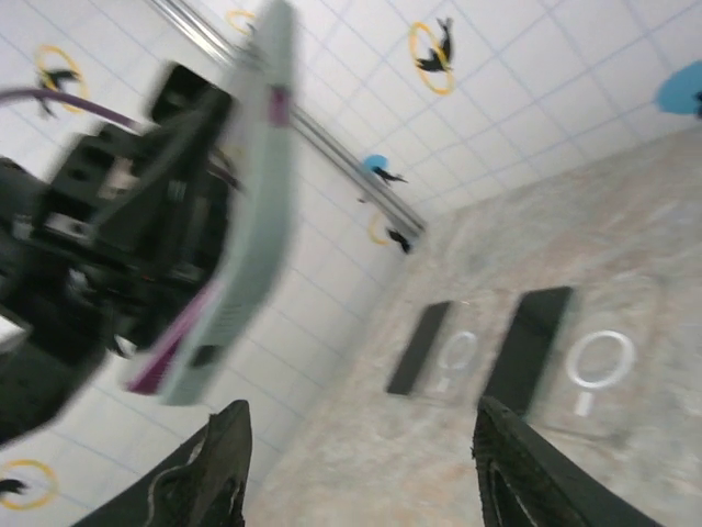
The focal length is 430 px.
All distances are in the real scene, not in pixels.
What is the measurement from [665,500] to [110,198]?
1.157ft

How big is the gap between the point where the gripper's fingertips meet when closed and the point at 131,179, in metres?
0.168

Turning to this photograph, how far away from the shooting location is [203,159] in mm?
176

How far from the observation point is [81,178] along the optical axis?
8.13 inches

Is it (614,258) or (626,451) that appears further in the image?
(614,258)

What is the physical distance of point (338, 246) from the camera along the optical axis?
2.899 ft

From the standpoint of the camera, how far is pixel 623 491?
27.9 centimetres

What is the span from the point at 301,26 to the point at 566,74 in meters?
0.405

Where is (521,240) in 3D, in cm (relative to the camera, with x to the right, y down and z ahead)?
(22.2, -3.1, 57.2)

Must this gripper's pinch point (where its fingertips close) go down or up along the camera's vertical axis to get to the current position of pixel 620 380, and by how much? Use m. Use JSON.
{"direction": "down", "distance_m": 0.056}

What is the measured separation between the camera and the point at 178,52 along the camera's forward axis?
789mm

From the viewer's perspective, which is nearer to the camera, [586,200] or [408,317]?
[586,200]

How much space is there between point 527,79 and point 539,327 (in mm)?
319

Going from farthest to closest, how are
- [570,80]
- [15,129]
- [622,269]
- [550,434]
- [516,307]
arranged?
[15,129] > [570,80] > [516,307] > [622,269] > [550,434]

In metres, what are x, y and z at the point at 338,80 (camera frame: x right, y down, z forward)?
(-0.029, -0.312, 0.730)

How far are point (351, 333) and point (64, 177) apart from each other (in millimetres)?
710

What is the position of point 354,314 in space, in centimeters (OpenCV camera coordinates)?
(-0.1, 10.3, 88.1)

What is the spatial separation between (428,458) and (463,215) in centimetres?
45.8

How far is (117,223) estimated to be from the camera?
0.182 m

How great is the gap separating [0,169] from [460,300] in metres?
0.506

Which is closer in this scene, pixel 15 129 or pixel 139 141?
pixel 139 141

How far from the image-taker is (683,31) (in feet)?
1.341

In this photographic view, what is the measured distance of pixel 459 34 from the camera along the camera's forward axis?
1.770 feet

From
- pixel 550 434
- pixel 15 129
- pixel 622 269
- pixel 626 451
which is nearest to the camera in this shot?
pixel 626 451

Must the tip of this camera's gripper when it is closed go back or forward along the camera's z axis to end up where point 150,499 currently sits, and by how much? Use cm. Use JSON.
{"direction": "back", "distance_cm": 3.8}

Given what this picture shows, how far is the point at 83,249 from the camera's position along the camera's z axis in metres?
0.201

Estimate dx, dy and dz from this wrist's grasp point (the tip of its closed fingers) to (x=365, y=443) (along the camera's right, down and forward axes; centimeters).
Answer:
(1.2, 19.5, 45.5)
